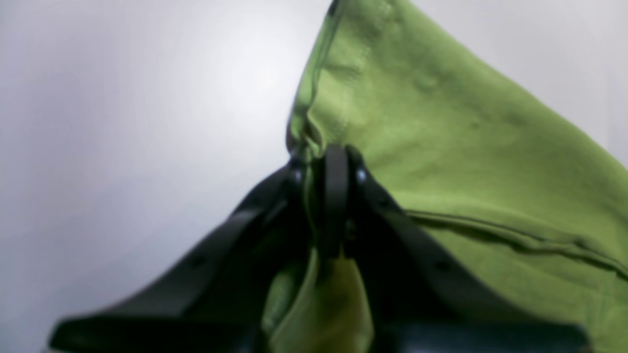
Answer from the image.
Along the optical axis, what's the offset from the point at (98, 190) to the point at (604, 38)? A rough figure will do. About 12 cm further away.
